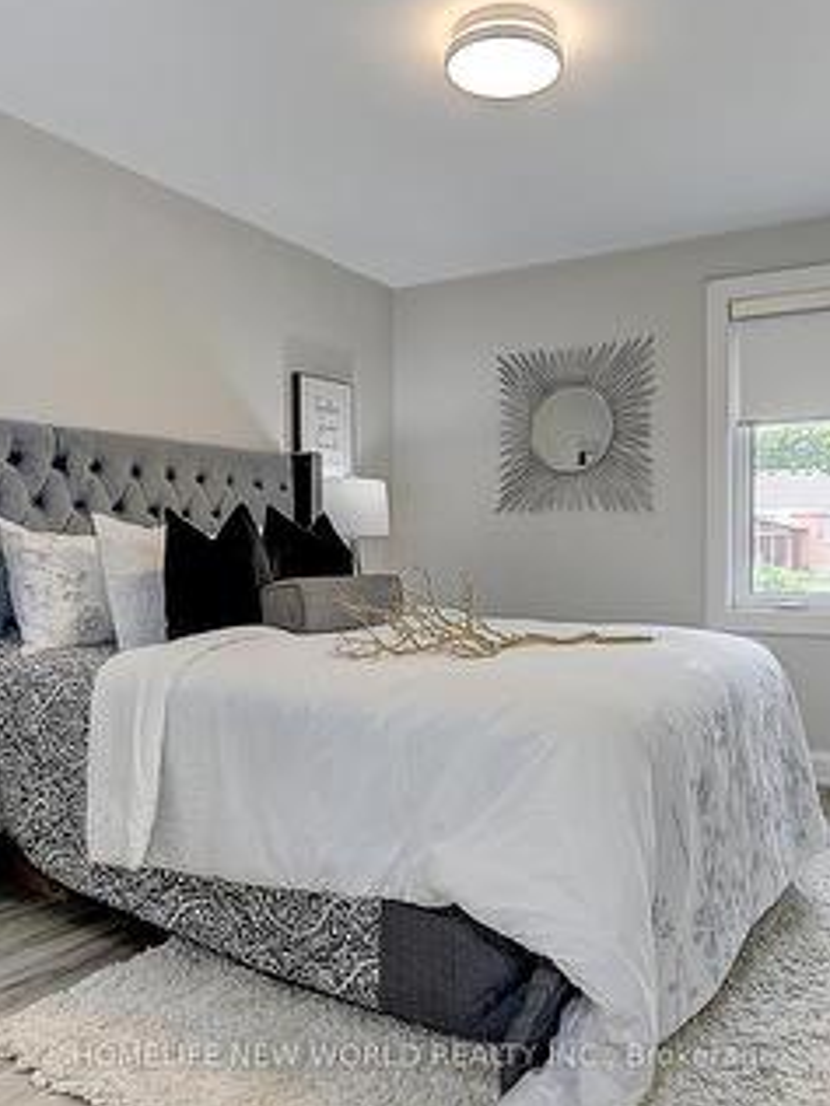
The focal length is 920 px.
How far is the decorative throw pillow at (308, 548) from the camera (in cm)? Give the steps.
Edges: (263, 544), (349, 545)
Real span ≈ 29.9 cm
Span in the image = √((349 - 263)² + (545 - 544)²) = 86 px
Distance from the camera = focal length × real span / span in the image = 920 × 29.9 / 86 = 319.9 cm
